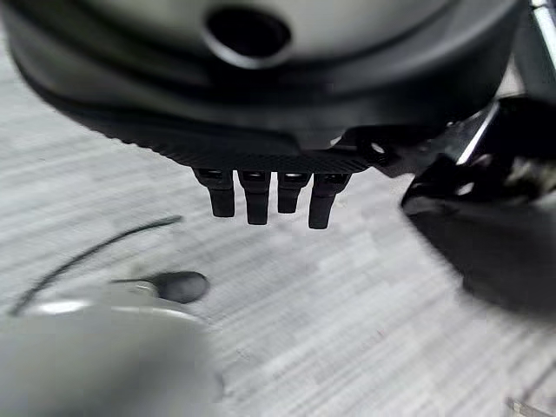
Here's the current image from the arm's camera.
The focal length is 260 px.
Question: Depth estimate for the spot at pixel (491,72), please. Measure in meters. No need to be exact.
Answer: 0.05

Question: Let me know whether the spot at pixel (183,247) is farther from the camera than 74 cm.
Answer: no

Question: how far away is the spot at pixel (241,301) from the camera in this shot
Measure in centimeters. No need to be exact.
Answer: 59

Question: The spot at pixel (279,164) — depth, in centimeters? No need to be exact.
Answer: 8

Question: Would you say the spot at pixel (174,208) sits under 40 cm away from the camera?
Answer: no

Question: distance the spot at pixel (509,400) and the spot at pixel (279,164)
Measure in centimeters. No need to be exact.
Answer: 129

